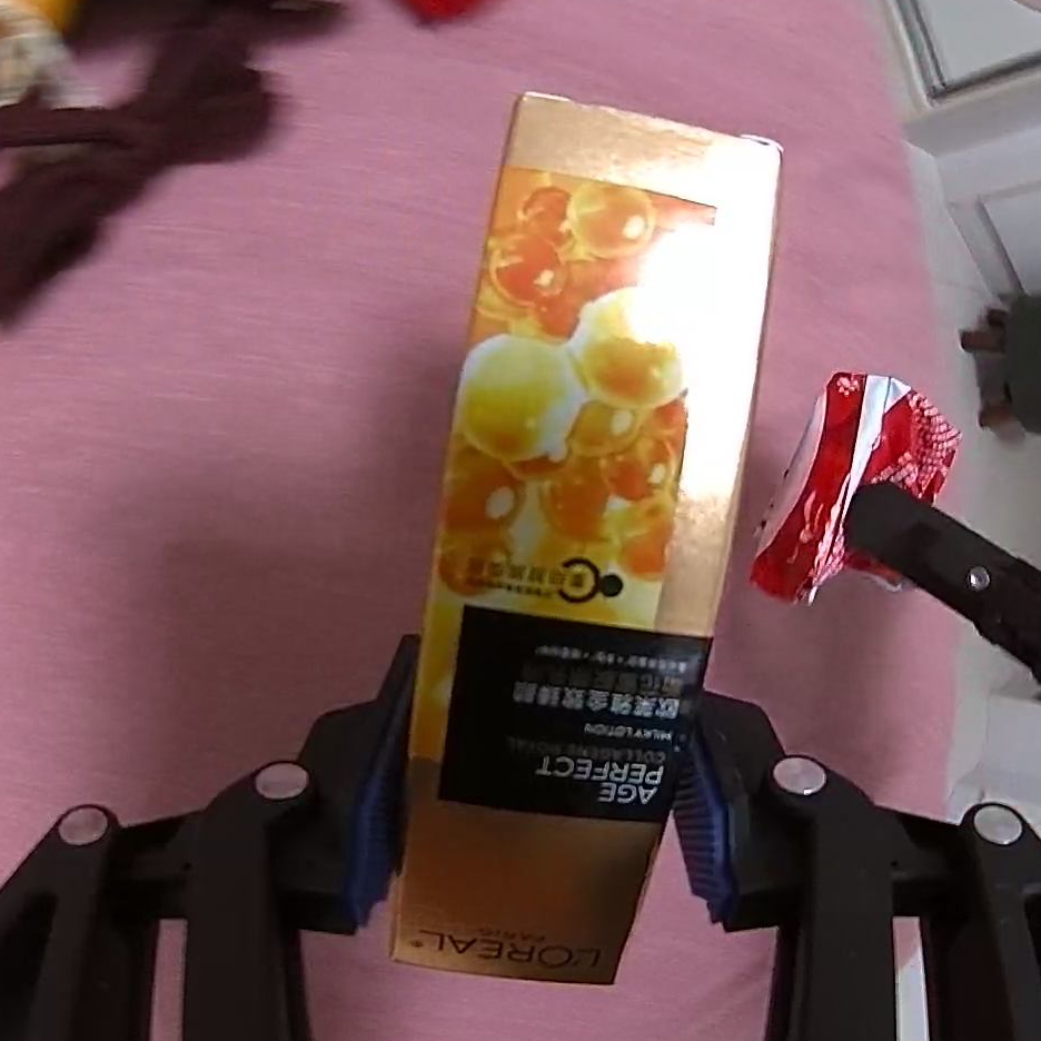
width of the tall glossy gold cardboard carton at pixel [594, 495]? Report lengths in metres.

Looks like 0.036 m.

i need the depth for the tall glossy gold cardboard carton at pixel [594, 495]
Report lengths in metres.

Roughly 0.079 m.

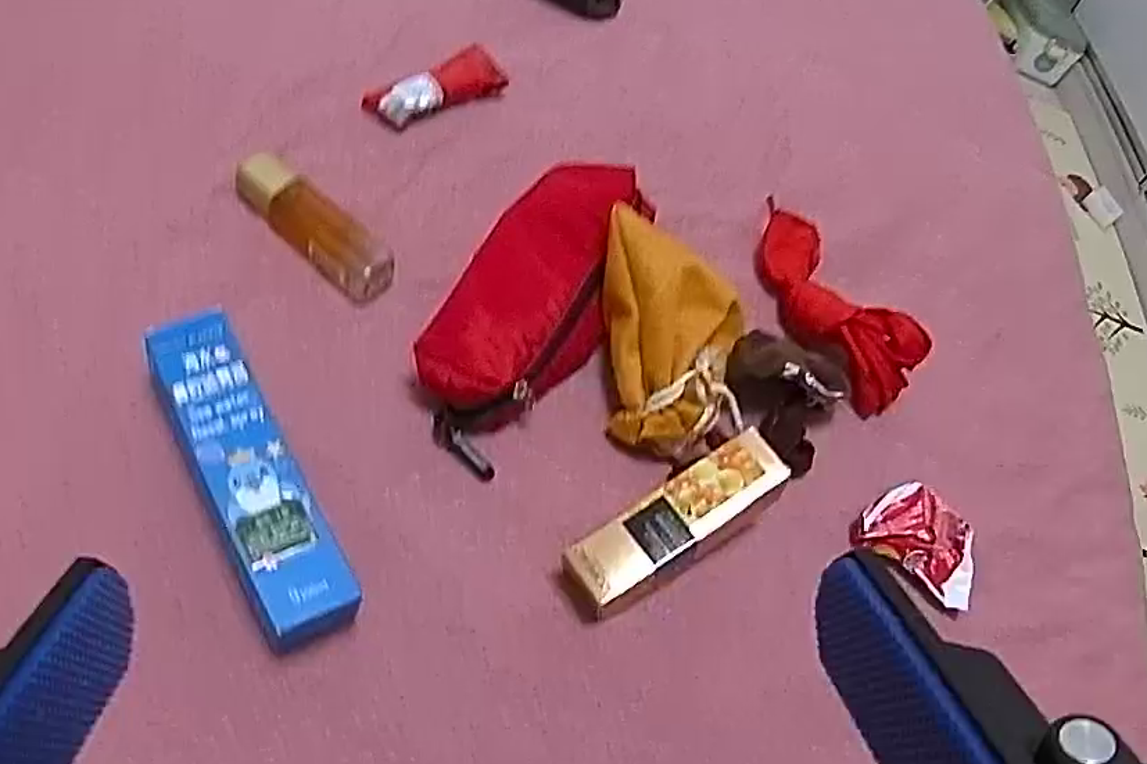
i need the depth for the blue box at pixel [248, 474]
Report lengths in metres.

Roughly 0.391 m.

